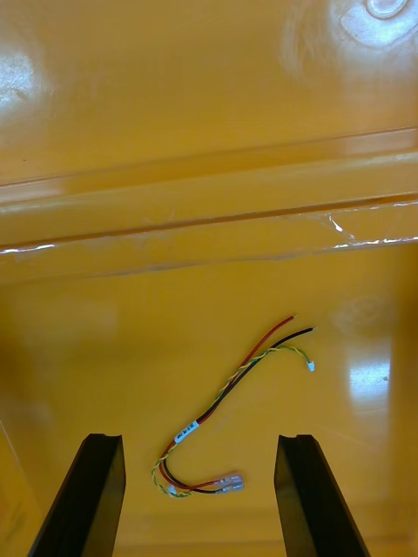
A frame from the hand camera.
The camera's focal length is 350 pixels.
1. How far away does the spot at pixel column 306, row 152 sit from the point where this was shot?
157 mm
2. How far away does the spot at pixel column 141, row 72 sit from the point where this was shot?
162 mm
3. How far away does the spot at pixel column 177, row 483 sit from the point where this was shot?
261 mm
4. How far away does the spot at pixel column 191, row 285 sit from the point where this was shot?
201 mm
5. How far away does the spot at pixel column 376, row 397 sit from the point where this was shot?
227 mm
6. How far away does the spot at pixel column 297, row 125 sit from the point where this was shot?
168 mm
